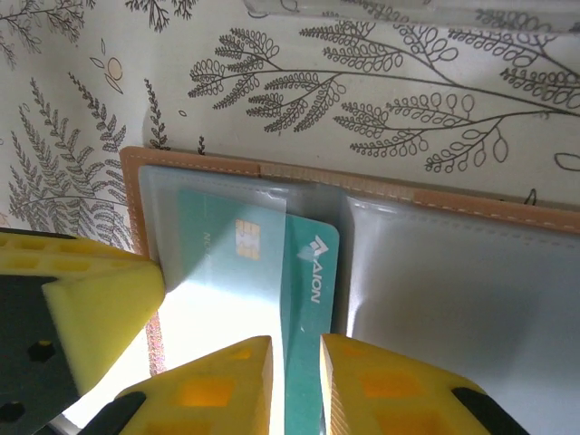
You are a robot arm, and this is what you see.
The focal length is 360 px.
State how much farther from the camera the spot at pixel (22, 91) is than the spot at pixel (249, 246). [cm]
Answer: The spot at pixel (22, 91) is 5.4cm farther back.
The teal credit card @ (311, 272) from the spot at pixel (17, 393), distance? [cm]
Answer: Somewhere around 8.3cm.
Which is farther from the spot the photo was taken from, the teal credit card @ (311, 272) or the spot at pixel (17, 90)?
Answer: I think the spot at pixel (17, 90).
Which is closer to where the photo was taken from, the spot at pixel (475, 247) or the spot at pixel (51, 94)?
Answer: It's the spot at pixel (475, 247).
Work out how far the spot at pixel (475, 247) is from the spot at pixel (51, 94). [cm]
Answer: 16.6cm
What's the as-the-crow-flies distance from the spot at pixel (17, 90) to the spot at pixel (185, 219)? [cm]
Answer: Somewhere around 11.5cm.
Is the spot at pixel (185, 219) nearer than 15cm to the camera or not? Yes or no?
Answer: Yes
